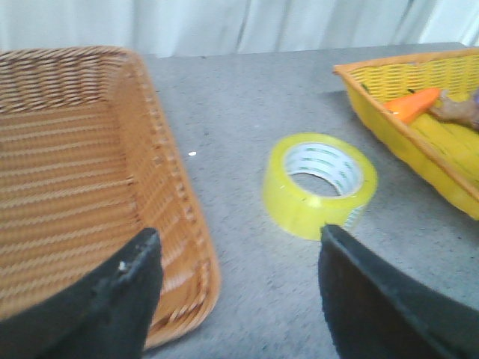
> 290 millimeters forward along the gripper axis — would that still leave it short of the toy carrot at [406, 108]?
Yes
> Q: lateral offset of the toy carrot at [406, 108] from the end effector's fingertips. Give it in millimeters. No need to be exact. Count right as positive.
222
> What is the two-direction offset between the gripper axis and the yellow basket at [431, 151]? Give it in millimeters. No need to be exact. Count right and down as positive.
207, 53
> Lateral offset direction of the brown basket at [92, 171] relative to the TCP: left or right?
left
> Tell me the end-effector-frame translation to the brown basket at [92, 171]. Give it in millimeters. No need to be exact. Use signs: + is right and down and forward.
-141, 62, 243
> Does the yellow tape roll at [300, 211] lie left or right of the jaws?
right
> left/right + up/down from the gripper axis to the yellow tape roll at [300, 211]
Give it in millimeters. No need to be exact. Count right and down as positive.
61, 92
